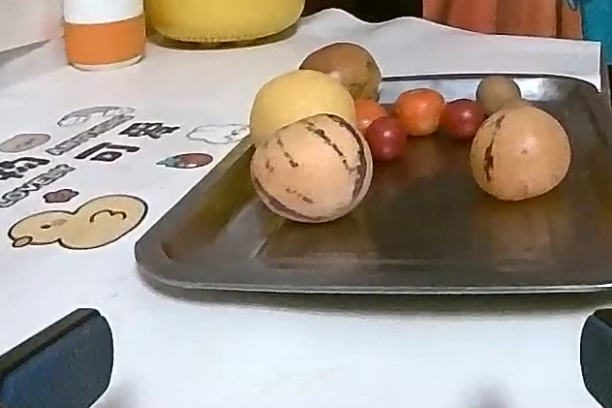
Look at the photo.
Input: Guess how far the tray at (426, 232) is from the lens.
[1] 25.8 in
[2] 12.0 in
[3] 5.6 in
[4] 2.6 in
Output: 2
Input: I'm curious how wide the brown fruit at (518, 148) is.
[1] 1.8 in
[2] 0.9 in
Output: 1
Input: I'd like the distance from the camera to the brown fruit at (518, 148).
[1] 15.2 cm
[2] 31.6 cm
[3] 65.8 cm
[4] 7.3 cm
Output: 2
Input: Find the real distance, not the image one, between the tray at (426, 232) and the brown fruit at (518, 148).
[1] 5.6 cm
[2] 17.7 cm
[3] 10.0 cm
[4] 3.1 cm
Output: 1
